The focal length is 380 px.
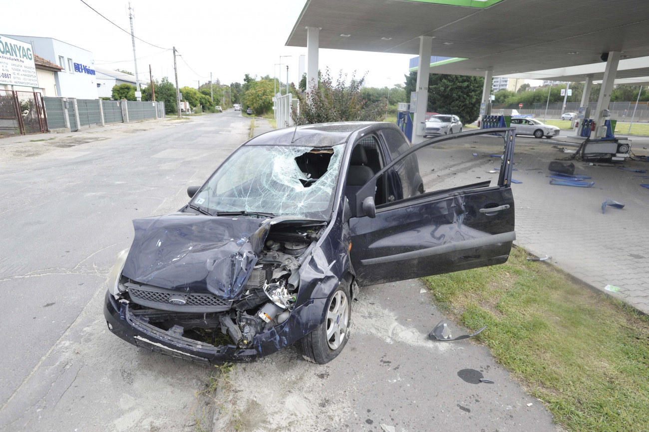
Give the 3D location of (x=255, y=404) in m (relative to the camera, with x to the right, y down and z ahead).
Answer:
(-0.48, 1.31, 2.65)

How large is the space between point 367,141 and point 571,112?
61678mm

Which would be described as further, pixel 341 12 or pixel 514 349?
pixel 341 12

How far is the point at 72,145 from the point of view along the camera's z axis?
55.0 ft

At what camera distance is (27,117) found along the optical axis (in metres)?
20.2

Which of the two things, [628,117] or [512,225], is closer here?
[512,225]

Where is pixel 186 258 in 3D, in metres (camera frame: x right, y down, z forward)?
(-1.00, 0.31, 2.78)

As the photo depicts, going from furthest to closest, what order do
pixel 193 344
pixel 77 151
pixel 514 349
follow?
pixel 77 151 → pixel 514 349 → pixel 193 344

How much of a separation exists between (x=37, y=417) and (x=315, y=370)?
190cm

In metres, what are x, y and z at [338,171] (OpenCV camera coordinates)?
(0.13, -0.42, 3.65)

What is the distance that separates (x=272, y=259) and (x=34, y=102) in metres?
23.8

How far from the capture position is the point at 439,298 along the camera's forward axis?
412 centimetres

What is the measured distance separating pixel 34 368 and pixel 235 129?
87.1ft

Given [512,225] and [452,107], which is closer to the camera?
[512,225]

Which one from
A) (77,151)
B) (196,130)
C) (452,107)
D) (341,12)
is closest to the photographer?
(341,12)

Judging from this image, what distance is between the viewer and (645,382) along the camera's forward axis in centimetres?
280

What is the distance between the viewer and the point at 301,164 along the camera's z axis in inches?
163

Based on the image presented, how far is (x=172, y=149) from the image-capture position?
1595 centimetres

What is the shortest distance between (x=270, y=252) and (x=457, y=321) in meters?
1.99

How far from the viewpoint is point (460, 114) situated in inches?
1571

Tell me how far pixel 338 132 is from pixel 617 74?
35653 mm

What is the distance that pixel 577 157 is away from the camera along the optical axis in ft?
47.8

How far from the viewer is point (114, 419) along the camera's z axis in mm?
2525
